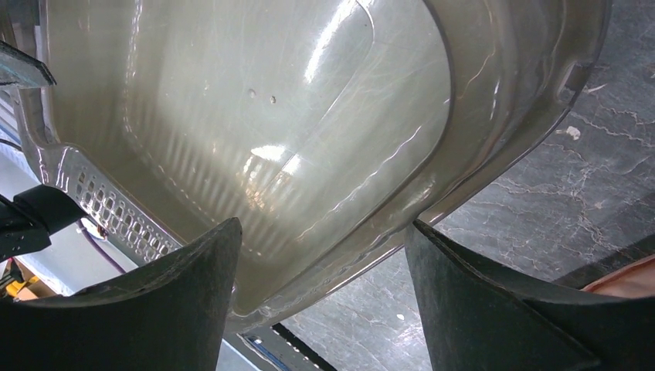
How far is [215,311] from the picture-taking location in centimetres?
11.5

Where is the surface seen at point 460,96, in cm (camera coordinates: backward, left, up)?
(-14.1, -5.7, 3.8)

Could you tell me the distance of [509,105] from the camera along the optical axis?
13.3 centimetres

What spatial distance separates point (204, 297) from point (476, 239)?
187mm

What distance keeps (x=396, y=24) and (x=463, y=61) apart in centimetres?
6.2

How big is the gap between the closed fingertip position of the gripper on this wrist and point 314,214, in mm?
136

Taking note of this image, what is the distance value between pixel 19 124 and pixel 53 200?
201 mm

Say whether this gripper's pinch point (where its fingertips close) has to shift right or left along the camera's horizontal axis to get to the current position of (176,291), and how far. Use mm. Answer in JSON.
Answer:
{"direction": "left", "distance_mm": 36}

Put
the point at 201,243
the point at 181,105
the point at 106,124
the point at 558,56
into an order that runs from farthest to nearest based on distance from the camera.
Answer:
the point at 106,124 > the point at 181,105 > the point at 558,56 > the point at 201,243

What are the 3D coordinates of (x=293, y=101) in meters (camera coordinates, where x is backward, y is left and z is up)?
(-0.238, 0.023, 0.061)

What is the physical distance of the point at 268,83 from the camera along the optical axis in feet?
0.79

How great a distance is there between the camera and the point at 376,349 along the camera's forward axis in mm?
342

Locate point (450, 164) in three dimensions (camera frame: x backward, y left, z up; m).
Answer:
(-0.141, -0.053, 0.009)

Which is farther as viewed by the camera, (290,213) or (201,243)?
(290,213)

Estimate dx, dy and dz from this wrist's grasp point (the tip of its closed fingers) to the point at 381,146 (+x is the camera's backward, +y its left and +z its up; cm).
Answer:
(-7.5, -4.0, 4.4)

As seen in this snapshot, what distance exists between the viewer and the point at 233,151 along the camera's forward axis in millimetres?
292

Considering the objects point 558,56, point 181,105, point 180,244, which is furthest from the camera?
point 181,105

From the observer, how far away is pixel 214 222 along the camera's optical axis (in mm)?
353

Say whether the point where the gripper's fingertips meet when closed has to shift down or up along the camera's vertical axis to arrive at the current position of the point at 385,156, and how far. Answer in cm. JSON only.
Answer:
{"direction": "up", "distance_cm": 3.8}

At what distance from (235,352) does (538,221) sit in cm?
45.9

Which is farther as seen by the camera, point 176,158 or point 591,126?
point 176,158

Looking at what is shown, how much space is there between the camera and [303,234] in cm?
30.3

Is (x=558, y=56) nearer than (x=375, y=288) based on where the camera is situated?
Yes

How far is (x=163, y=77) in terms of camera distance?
11.24 inches

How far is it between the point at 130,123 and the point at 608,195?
0.39 metres

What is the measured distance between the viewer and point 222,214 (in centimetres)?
34.4

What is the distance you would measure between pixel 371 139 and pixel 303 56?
2.77 inches
